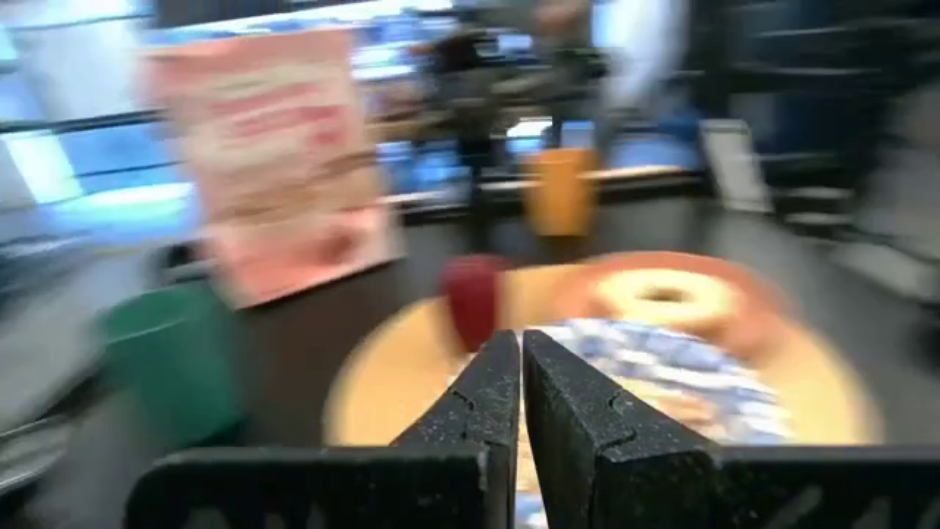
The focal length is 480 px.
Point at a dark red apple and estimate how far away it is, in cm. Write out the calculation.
Location: (472, 271)
Endpoints: (462, 341), (477, 256)
Size in pixels = sqrt((477 - 462)^2 + (341 - 256)^2) = 86 px
Physical size ≈ 7.3 cm
Distance = focal length * physical size / size in pixels = 480 * 7.3 / 86 = 40.7 cm
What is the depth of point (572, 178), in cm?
60.2
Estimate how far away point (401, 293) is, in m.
0.54
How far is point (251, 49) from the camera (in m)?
0.47
